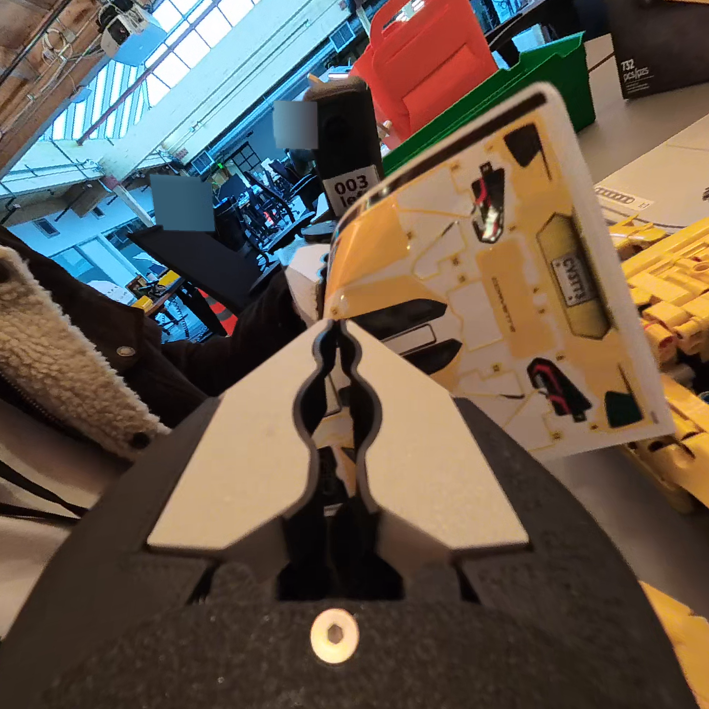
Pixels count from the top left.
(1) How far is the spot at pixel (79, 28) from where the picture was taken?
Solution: 393.8 cm
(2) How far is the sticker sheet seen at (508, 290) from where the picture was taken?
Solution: 13.2 cm
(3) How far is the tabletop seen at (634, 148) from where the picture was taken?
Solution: 42.6 cm
